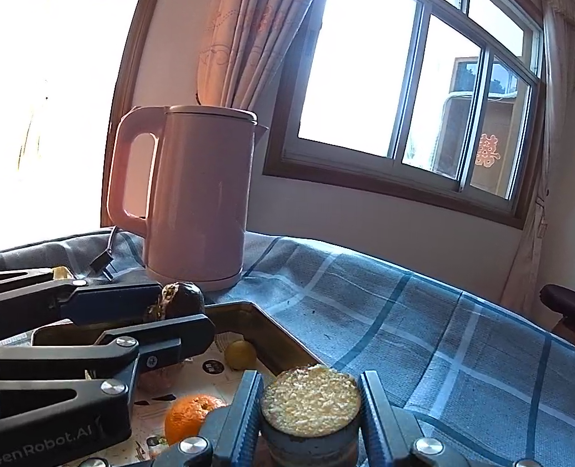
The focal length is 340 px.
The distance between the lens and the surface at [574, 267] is 1.733 m.
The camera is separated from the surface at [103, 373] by 0.093 m.
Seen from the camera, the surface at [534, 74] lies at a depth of 1.662 m.
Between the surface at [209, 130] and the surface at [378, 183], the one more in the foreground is the surface at [209, 130].
